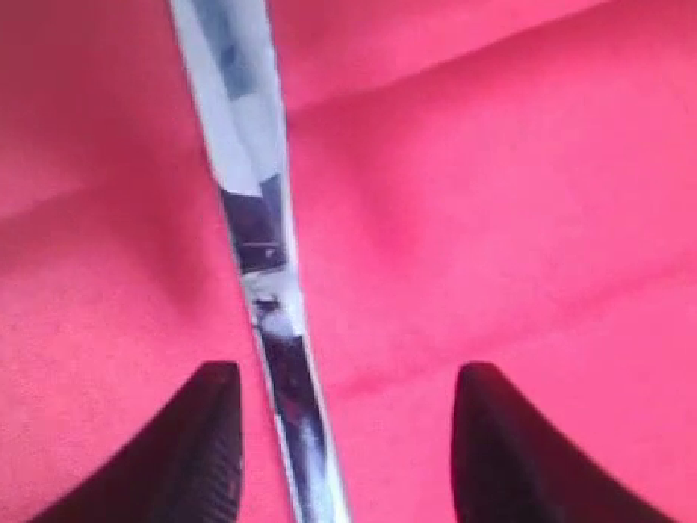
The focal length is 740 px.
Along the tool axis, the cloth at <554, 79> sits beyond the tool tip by 46mm.
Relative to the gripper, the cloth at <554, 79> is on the right.
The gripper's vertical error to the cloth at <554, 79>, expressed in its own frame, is 46mm up.
